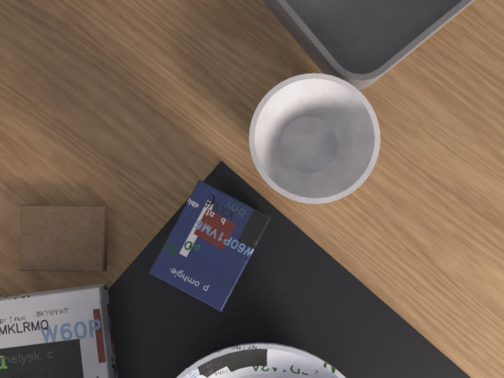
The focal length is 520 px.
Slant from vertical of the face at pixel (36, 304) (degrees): 90
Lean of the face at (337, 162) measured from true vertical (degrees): 34
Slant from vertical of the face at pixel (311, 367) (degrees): 32
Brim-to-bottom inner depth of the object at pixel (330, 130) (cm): 3.2
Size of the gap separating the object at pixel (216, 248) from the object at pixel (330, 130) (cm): 1.6
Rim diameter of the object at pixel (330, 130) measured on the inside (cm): 7.6
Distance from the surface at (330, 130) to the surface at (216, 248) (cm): 14.5
